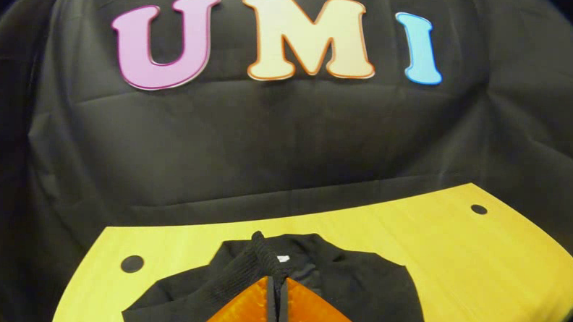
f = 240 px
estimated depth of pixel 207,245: 38.3 centimetres
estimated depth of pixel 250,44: 47.9 centimetres
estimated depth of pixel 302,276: 30.8 centimetres
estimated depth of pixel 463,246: 32.1 centimetres
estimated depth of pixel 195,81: 49.2 centimetres
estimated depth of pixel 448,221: 40.7 centimetres
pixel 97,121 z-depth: 47.2 centimetres
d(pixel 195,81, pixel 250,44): 16.5 centimetres
